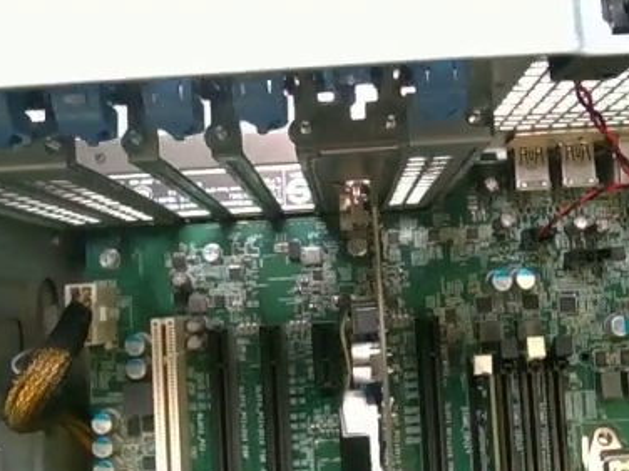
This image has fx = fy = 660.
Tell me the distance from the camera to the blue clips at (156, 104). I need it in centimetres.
Approximately 15.0 cm.

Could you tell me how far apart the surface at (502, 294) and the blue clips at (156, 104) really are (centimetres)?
approx 16.6 cm

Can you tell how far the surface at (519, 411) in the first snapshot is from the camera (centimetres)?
Maybe 25.5 cm.

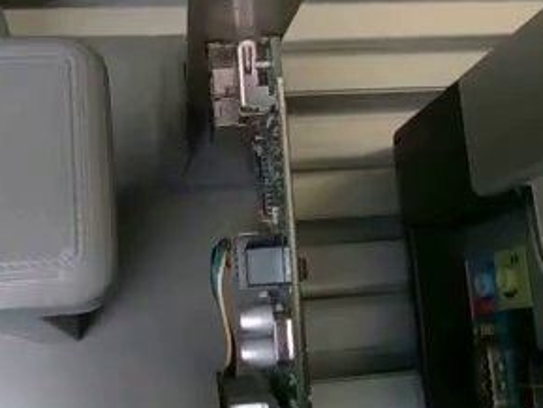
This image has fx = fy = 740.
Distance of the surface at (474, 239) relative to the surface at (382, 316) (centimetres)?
Around 3.8 cm.

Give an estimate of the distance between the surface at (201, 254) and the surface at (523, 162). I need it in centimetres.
Roughly 9.4 cm.

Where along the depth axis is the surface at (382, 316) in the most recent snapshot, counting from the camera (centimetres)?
22.9 cm.

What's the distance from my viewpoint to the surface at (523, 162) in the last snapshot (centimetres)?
The depth is 16.5 cm.

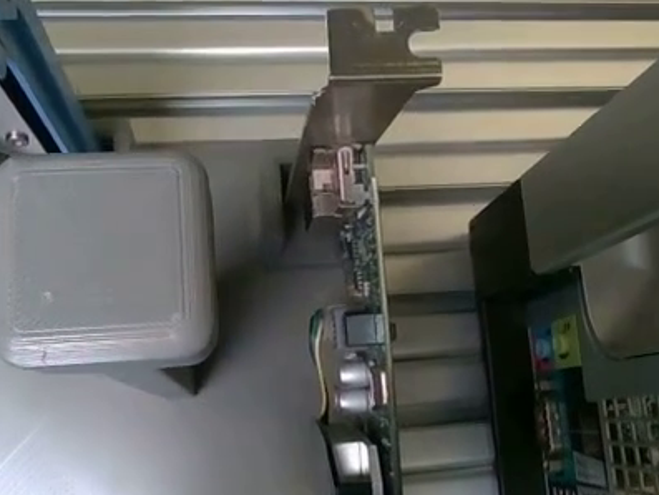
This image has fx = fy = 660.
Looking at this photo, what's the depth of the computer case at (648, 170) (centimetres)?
It's roughly 13.5 cm from the lens.

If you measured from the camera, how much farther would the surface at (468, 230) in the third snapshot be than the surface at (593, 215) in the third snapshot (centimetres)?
8.5 cm behind.

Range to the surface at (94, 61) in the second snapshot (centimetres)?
Around 7.9 cm.

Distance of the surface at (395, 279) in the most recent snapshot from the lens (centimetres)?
Around 23.9 cm.

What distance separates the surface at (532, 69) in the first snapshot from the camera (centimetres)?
Depth: 17.1 cm.

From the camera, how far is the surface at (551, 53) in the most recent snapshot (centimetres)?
It's roughly 27.4 cm from the lens.

